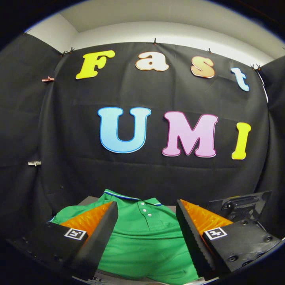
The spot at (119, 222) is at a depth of 18 centimeters.
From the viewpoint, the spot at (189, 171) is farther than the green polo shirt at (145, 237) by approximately 62 centimeters.
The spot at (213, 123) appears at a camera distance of 75 centimeters.
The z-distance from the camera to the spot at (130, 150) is 75 centimeters.
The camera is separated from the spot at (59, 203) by 75 centimeters.
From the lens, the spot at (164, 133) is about 75 centimeters away.
